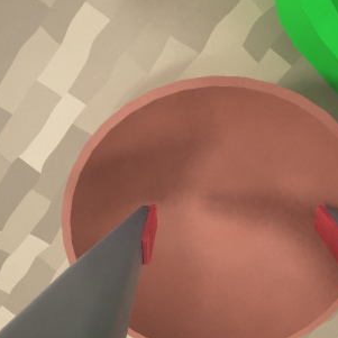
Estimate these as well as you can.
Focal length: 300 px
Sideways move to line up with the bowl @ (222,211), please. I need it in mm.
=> 3 left
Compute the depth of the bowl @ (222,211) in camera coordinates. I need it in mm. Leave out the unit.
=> 133
